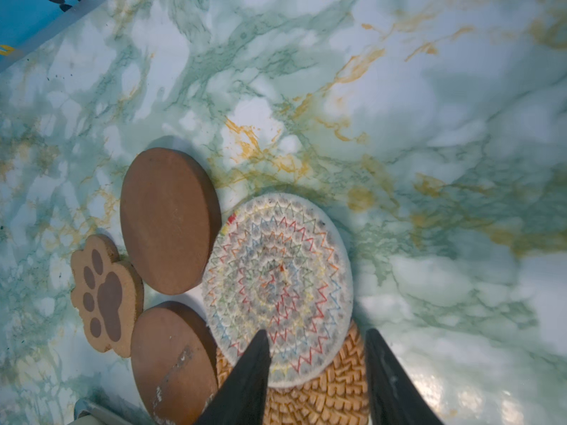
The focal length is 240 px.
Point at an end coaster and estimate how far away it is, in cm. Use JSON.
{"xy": [106, 295], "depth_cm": 23.7}
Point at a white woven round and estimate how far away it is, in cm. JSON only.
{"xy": [276, 278], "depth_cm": 14.7}
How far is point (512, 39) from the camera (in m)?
0.101
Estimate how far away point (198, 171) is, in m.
0.175
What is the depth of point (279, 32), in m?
0.145
